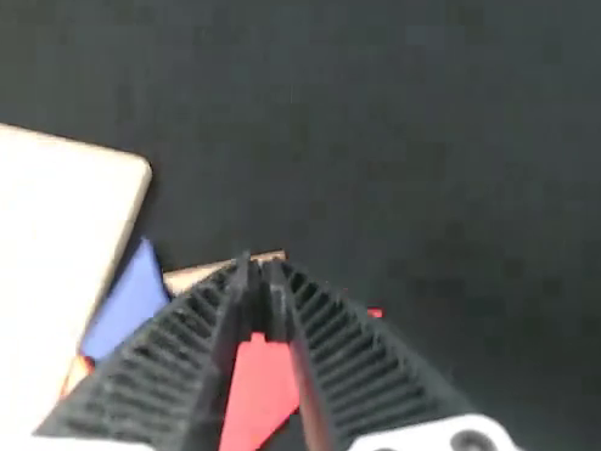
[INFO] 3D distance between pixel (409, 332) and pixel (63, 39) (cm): 20.5
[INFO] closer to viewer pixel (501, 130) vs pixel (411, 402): pixel (411, 402)
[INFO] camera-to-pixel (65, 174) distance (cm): 23.5
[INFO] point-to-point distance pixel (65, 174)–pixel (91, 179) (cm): 1.2
